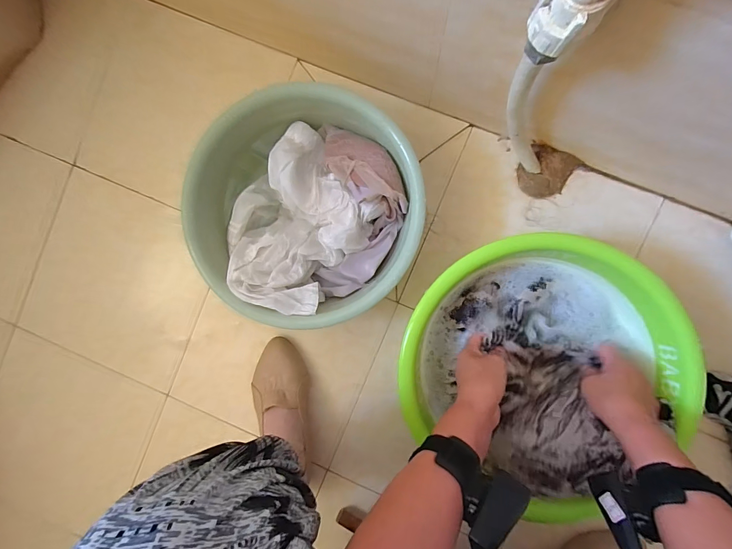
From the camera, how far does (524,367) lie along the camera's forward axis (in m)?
0.468

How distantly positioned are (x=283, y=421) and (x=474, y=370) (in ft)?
0.949

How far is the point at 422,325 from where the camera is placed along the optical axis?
44.1 cm

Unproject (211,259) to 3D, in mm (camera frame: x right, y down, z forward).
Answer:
(-208, -21, 467)

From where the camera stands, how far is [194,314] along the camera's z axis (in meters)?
0.588

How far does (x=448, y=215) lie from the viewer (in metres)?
0.545

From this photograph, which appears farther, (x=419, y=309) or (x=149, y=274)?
(x=149, y=274)

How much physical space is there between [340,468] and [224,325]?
306mm

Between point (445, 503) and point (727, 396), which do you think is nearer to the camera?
point (445, 503)

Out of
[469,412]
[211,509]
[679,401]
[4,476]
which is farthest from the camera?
[4,476]

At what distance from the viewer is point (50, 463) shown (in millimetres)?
592

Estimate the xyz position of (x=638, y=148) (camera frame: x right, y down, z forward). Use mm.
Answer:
(337, -156, 426)

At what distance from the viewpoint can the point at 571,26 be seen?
0.772ft

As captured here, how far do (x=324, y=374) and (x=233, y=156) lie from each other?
367 mm

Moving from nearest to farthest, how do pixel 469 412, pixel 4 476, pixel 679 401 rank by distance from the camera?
pixel 469 412, pixel 679 401, pixel 4 476

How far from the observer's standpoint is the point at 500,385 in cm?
39.6

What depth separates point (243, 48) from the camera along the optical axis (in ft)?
1.847

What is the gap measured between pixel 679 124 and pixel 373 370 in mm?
492

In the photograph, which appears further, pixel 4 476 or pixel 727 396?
pixel 4 476

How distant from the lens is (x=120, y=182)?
0.576 m

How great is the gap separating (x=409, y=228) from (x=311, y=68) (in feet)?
1.086

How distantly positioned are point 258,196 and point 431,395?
372 mm

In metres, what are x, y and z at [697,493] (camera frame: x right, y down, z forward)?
(0.280, 0.185, 0.292)
